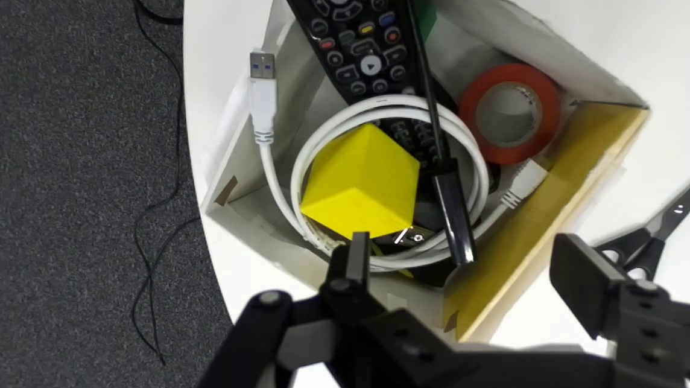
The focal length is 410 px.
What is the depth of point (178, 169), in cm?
119.1
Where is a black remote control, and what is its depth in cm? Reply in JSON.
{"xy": [354, 20], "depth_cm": 19.5}
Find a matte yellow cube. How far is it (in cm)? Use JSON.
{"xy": [363, 179], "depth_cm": 22.4}
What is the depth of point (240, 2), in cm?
30.9
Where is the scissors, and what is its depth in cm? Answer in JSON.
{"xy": [636, 247], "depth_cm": 30.5}
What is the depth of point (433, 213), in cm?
27.5
